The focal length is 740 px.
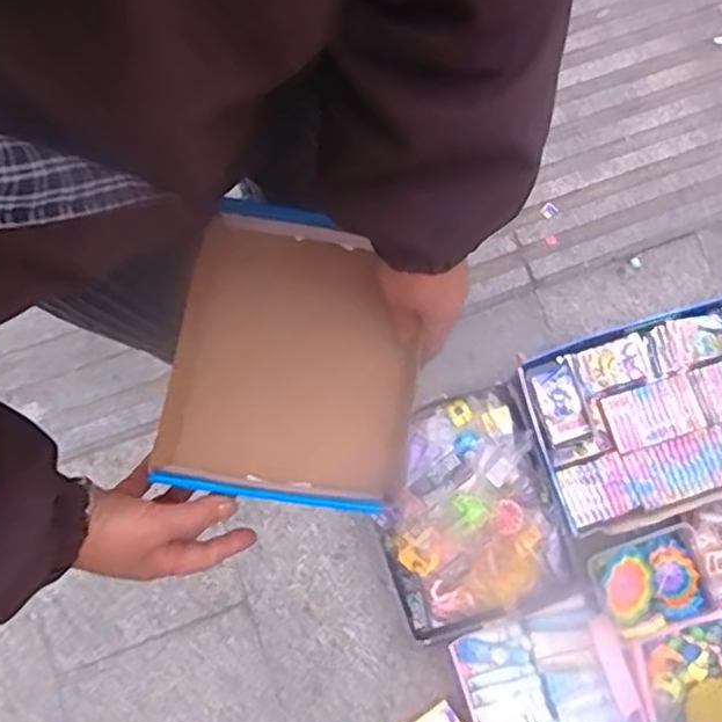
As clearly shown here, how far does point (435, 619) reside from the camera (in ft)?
3.556

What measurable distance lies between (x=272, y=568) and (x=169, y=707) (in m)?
0.241

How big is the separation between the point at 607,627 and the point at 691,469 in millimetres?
261

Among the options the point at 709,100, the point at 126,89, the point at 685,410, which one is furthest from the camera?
the point at 709,100

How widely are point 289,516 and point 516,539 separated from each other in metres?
0.351

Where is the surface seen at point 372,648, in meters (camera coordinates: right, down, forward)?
(0.024, 0.429, 1.143)

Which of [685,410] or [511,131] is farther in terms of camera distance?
[685,410]

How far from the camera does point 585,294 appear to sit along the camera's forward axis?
1.180m

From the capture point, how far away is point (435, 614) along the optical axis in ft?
3.554

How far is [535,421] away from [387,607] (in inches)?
14.20

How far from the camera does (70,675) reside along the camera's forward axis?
1185mm

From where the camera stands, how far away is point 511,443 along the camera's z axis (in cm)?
111.4

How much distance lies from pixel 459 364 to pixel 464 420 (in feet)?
0.347

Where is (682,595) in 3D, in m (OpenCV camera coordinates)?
(0.477, 0.346, 1.060)

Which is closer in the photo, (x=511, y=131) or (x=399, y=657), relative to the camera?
(x=511, y=131)

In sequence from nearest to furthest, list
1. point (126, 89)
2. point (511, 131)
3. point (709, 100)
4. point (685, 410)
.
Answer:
1. point (126, 89)
2. point (511, 131)
3. point (685, 410)
4. point (709, 100)

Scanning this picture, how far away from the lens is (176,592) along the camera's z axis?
1.177 meters

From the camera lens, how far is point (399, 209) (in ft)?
1.386

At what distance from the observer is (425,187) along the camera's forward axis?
1.329 ft

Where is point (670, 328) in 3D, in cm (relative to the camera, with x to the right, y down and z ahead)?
(48.7, -5.1, 110.2)

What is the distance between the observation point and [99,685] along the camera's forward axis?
1180mm

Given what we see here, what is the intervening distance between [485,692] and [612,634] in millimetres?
203
